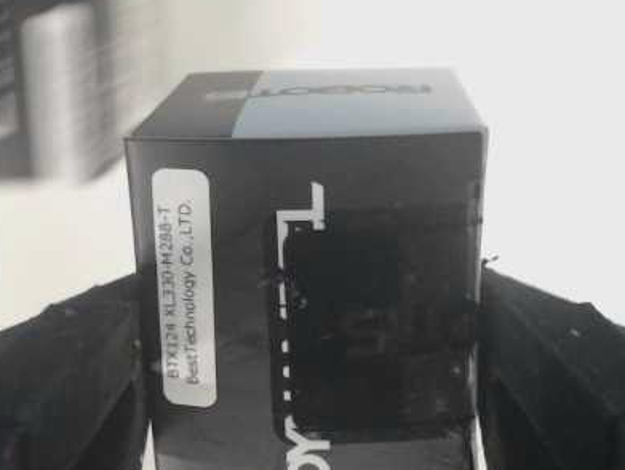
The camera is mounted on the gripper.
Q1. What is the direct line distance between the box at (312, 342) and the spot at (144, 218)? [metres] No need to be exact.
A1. 0.03 m

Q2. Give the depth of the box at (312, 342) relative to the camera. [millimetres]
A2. 131 mm

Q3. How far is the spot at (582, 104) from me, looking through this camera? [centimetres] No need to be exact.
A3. 26 cm

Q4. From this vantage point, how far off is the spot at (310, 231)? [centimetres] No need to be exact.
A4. 13 cm

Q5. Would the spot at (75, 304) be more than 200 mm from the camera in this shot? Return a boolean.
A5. false

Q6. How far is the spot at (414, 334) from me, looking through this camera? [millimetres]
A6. 130 mm

